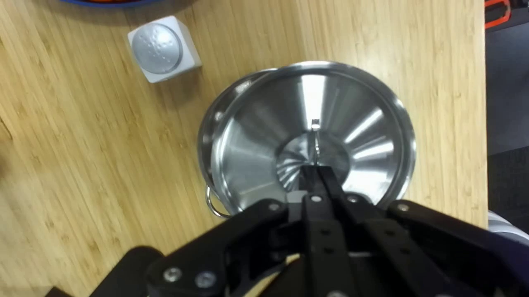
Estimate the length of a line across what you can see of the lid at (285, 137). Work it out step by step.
Actual size ≈ 14.4 cm
Endpoints: (198, 142), (413, 130)
Size in pixels = √((413 - 198)² + (142 - 130)²) = 215 px
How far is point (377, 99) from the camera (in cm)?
16.8
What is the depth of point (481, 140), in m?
0.286
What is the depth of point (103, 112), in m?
0.270
